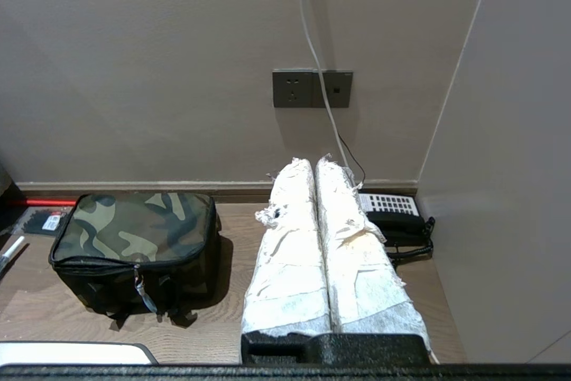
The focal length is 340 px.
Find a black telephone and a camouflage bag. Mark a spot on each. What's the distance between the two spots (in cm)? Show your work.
Black telephone: pixel (393, 214), depth ~ 88.9 cm
Camouflage bag: pixel (135, 227), depth ~ 73.2 cm
Offset across the image ~ 60.8 cm
Depth offset = 88.9 - 73.2 = 15.7 cm
Distance = sqrt(offset across the image**2 + depth offset**2) = sqrt(60.8**2 + 15.7**2) = 62.8 cm
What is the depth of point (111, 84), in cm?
76.3
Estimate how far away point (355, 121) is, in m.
0.831
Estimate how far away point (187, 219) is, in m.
0.746
